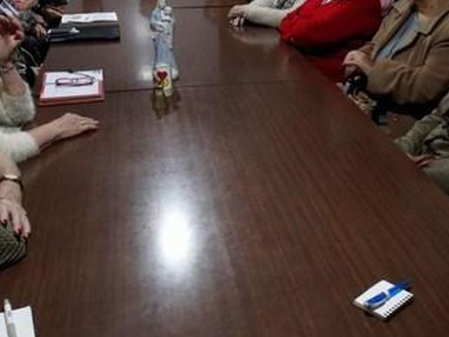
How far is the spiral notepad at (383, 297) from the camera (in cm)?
106.8
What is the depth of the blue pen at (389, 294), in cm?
106.9
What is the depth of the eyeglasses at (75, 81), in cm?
220.1
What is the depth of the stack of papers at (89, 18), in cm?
327.5
